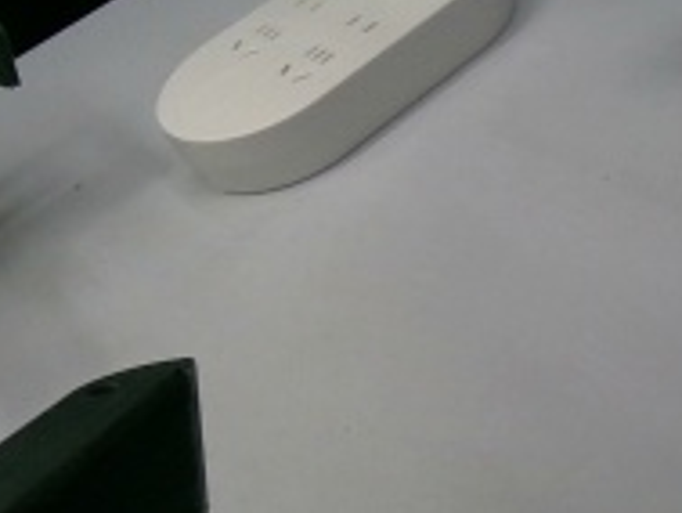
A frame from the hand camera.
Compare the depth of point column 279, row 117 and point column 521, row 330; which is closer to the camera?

Point column 521, row 330

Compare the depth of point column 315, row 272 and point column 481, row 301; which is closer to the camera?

Point column 481, row 301

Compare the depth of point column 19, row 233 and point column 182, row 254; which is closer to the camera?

Point column 182, row 254

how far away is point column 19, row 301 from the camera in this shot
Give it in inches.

14.6 inches

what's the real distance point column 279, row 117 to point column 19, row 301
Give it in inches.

5.6 inches

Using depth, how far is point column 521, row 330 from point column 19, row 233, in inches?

10.5 inches

